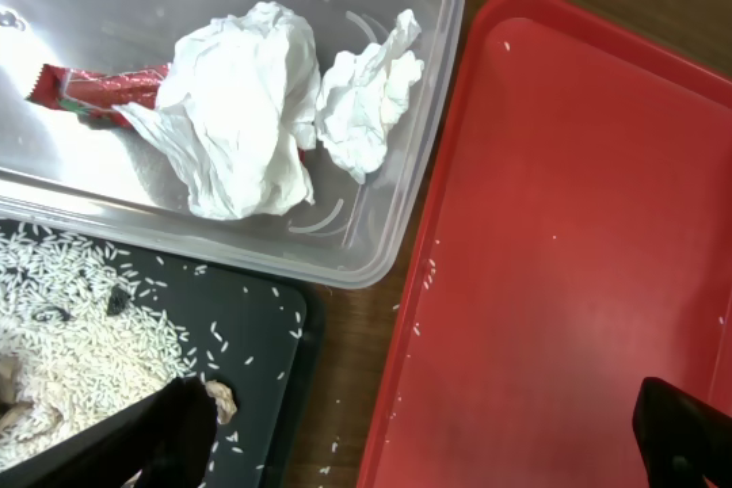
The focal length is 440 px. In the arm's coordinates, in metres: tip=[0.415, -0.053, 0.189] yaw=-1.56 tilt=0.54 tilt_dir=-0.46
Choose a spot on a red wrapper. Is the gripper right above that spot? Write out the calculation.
Red wrapper: pixel (92, 90)
Spot straight below the gripper: (342, 302)
Offset right in the image ≈ -0.133 m
Offset up in the image ≈ 0.115 m
Image right, in the arm's axes = (cos(yaw), sin(yaw)) = (cos(-1.56), sin(-1.56)) = (0.011, -1.000)
Image up, in the arm's axes = (-sin(yaw), cos(yaw)) = (1.000, 0.011)
Move = offset right * image right + offset up * image up = -0.133 * (0.011, -1.000) + 0.115 * (1.000, 0.011) = (0.114, 0.134) m
Goal = tip + move = (0.415, -0.053) + (0.114, 0.134) = (0.529, 0.081) m
Distance to move = sqrt(0.114^2 + 0.134^2) = 0.176 m
Lined up (within 0.02 m)? 0.176 >= 0.02, so no
